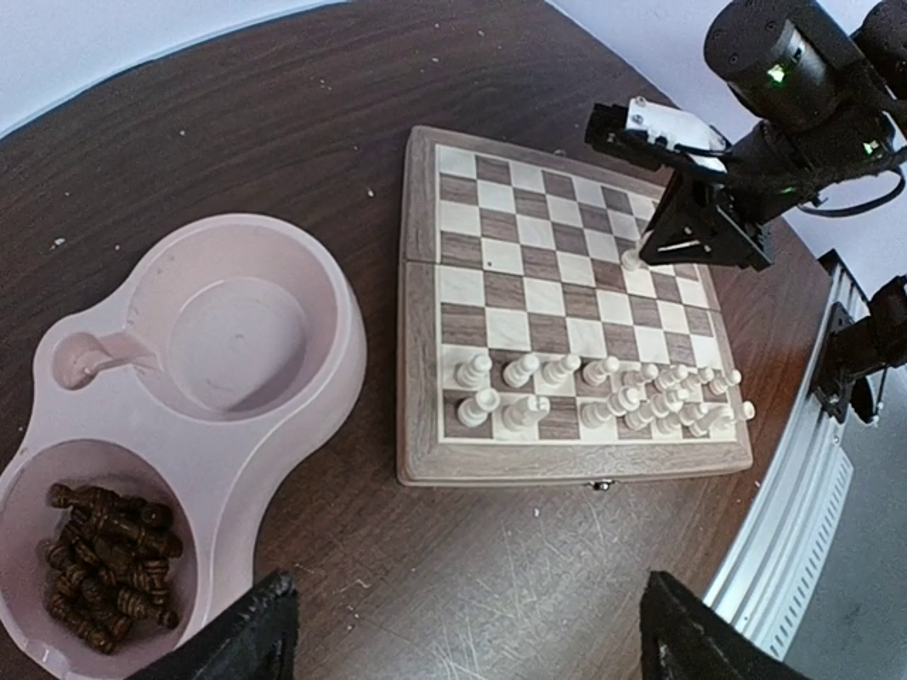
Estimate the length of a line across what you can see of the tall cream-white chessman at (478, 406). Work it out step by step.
True size ~ 2.8 cm
Endpoints: (462, 423), (495, 390)
Size in the image = sqrt((495 - 462)**2 + (423 - 390)**2) = 47 px
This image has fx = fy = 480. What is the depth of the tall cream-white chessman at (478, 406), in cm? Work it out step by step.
Depth = focal length * true size / size in the image = 480 * 2.8 / 47 = 28.6 cm
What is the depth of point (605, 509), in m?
0.314
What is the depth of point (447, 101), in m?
0.432
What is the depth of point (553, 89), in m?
0.500
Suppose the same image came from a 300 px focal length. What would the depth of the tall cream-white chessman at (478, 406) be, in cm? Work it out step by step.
Depth = focal length * true size / size in the image = 300 * 2.8 / 47 = 17.9 cm
